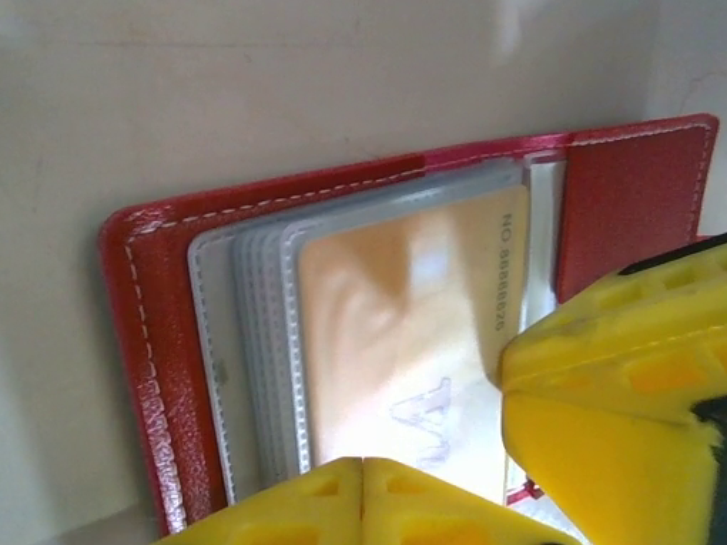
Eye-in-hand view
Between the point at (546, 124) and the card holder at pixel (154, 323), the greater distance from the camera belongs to the point at (546, 124).
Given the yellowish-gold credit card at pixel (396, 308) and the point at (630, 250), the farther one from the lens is the point at (630, 250).
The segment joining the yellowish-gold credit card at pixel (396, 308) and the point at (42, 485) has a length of 0.060m.
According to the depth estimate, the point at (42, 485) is 0.078m from the camera.
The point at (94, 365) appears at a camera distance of 0.078m.
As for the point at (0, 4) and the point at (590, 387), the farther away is the point at (590, 387).
